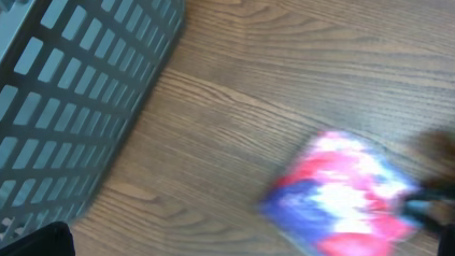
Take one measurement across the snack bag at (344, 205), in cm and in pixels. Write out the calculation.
Actual size ≈ 13.2 cm
Endpoints: (294, 163), (393, 245)
Apparent size = sqrt((393 - 294)^2 + (245 - 163)^2) = 129 px
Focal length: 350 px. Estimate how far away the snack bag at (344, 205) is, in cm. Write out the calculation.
Distance = focal length * actual size / apparent size = 350 * 13.2 / 129 = 35.8 cm
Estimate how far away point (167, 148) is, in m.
0.456
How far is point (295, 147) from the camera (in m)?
0.431
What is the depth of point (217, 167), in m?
0.442
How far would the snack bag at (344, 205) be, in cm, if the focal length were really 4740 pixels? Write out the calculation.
Distance = focal length * actual size / apparent size = 4740 * 13.2 / 129 = 485.0 cm
